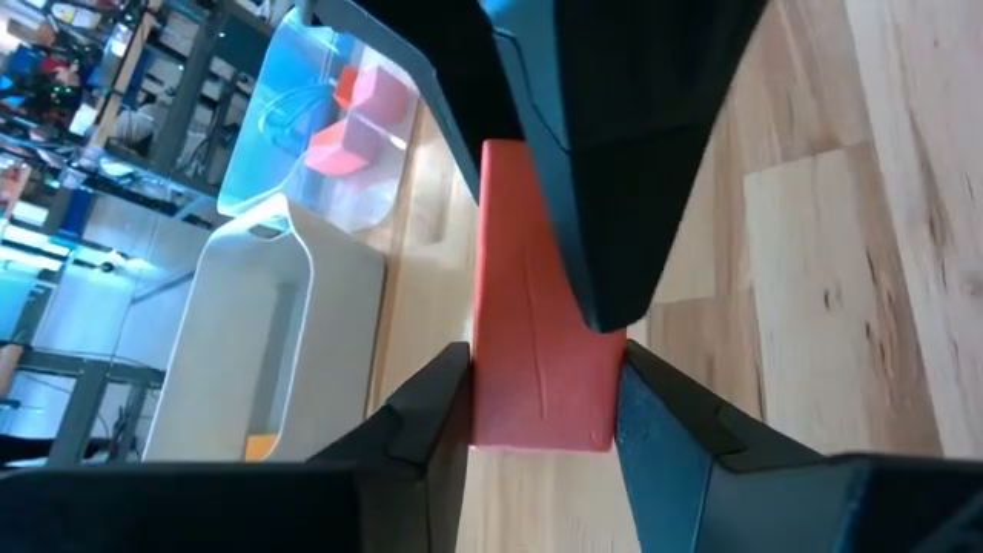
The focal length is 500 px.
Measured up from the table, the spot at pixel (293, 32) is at 0.076 m.
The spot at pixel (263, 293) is 0.036 m above the table.
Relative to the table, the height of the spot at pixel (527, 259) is 0.128 m.
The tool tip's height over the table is 0.108 m.
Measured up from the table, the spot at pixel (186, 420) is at 0.067 m.
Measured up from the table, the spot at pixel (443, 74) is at 0.145 m.
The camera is 0.195 m above the table.
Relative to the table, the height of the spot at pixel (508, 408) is 0.122 m.
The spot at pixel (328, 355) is 0.040 m above the table.
